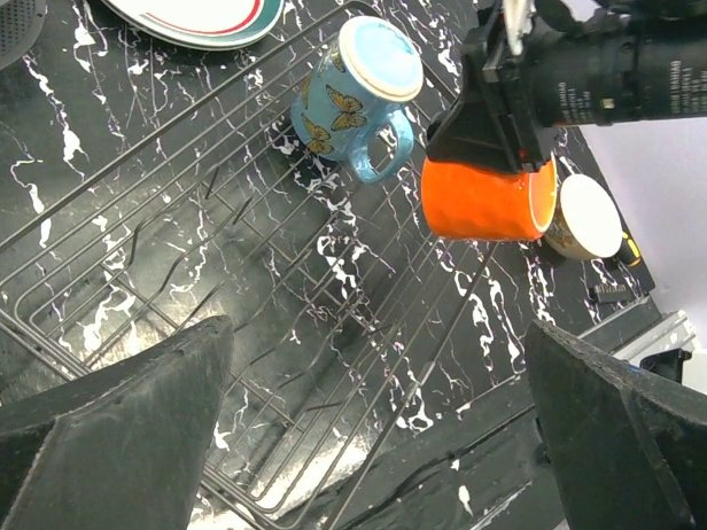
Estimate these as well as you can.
Question: How much farther off is pixel column 173, row 195 than pixel column 105, row 418 (inches)?
Answer: 14.2 inches

Question: What's the difference between how far pixel column 277, row 202 is and how far pixel column 80, row 332 is from the camera (inches)?
Answer: 4.4 inches

Question: Let me know how far beyond pixel column 12, row 185 pixel column 185, row 106 sits along the viewing direction. Give it in inches.
Answer: 3.5 inches

Question: From where this photo was taken, how far away is pixel column 564, row 244 (inches)?
Answer: 24.3 inches

Question: How far apart, point to point, are pixel column 80, row 332 and pixel column 185, row 106 (inches)?
Answer: 9.0 inches

Question: Calculate the distance from pixel column 12, row 185 to pixel column 277, row 202. Give it in inches.
Answer: 8.3 inches

